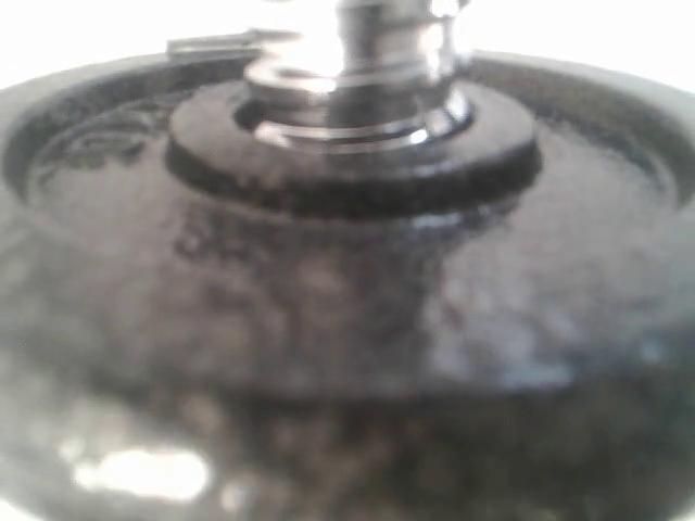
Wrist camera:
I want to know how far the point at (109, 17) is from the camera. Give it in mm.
about 167 mm

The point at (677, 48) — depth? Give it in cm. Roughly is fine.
about 22 cm

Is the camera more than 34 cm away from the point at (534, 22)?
no

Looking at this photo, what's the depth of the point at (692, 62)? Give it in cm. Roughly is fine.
about 22 cm

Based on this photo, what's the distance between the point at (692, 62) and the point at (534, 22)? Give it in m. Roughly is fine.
about 0.07 m

